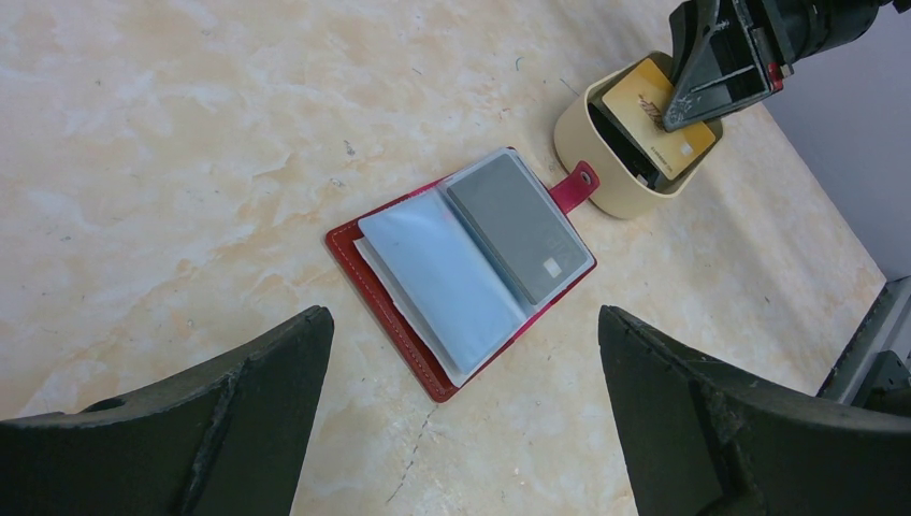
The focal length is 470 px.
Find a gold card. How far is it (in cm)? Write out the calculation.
Location: (637, 99)
Opposite edges: (624, 77), (693, 161)
Apparent span = sqrt((693 - 624)^2 + (161 - 77)^2) = 109 px
Real span: about 8.6 cm
Depth = focal length * real span / apparent span = 470 * 8.6 / 109 = 37.1 cm
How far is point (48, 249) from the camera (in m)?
0.18
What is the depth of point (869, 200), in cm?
62.3
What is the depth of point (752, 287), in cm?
41.7
